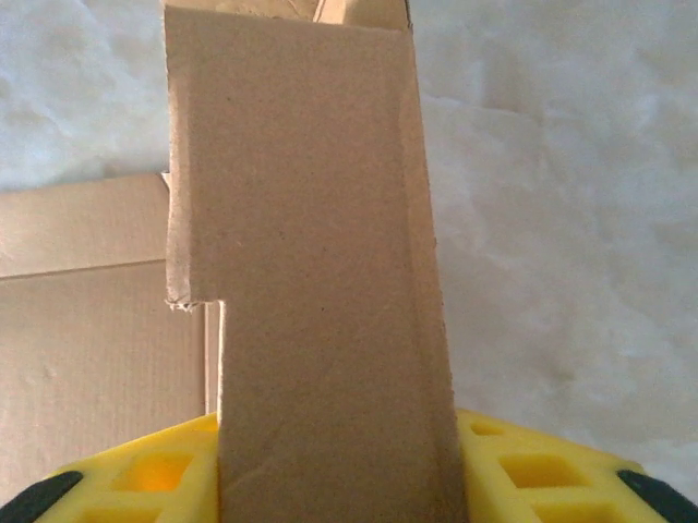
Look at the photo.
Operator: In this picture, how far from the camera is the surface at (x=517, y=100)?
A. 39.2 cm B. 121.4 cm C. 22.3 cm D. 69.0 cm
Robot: C.
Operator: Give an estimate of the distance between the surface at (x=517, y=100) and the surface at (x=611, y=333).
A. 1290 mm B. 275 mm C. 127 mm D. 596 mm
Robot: C.
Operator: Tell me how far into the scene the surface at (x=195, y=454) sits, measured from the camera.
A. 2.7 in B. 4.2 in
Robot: A.
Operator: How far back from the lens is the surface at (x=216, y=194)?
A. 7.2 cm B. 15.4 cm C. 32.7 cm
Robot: A.
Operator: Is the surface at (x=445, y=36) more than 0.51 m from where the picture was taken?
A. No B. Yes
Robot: A.
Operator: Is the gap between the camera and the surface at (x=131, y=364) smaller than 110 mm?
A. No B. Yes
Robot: A.
